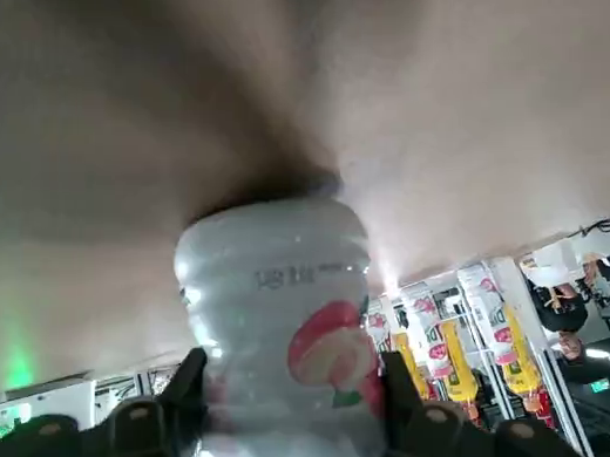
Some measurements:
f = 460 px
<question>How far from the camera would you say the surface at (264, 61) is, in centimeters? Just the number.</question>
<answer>7.4</answer>
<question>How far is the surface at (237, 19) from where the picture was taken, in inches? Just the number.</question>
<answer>2.5</answer>
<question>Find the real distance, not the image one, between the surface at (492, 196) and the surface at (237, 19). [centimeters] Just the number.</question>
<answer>21.0</answer>
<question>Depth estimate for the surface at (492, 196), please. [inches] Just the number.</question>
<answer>9.5</answer>
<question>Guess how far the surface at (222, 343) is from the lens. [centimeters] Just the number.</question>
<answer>11.7</answer>
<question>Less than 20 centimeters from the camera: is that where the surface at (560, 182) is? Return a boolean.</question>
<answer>False</answer>
